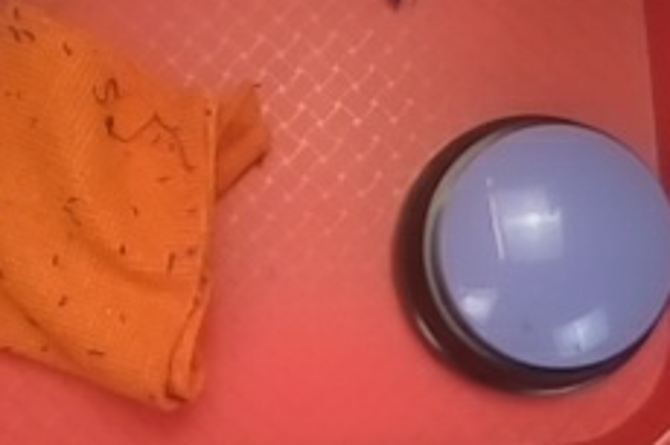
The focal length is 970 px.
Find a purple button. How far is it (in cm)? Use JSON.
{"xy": [552, 225], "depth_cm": 27.9}
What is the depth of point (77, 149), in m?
0.28
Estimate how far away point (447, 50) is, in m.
0.31
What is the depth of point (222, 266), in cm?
30.0
